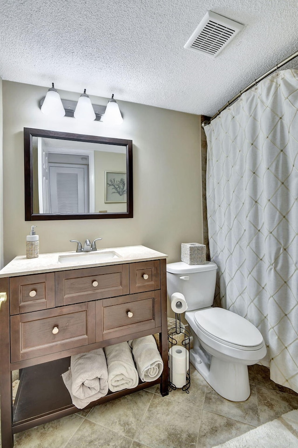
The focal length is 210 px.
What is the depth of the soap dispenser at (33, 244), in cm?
145.3
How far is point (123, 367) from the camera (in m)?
1.368
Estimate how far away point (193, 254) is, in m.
1.925
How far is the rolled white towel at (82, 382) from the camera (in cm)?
128.4
